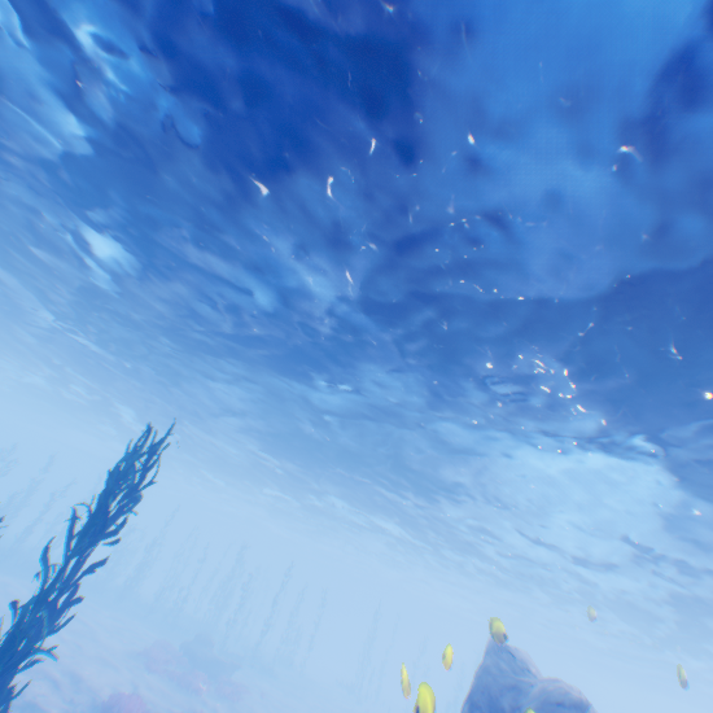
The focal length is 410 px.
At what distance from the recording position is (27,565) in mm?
33855

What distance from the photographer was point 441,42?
5.67 metres

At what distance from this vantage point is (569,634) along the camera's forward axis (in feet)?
148

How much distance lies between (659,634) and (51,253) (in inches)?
1702

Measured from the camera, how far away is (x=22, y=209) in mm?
13722

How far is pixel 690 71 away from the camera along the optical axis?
5006 millimetres

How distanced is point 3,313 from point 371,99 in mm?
27578

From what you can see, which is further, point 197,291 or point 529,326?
point 197,291

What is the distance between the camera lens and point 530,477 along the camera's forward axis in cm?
1658

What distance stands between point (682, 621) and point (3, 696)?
3278 cm

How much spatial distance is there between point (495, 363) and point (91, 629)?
96.4 feet

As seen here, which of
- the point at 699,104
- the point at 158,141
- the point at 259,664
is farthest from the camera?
the point at 259,664

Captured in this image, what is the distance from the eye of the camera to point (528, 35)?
5.27 metres

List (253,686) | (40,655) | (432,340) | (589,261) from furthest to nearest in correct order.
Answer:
(253,686) > (40,655) > (432,340) > (589,261)

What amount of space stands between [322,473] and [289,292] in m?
18.6

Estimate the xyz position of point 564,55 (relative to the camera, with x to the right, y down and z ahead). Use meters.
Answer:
(2.76, -4.01, 5.31)

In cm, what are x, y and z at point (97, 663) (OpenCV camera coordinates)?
(-1253, 1479, 2091)

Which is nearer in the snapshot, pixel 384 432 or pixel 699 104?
pixel 699 104

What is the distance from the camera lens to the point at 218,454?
35.2 metres

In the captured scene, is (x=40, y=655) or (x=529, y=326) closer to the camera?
(x=529, y=326)

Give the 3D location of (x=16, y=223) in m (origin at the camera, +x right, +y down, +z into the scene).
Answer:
(-12.22, -4.81, 14.72)

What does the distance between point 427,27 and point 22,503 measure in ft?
175

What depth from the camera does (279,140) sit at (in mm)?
7960
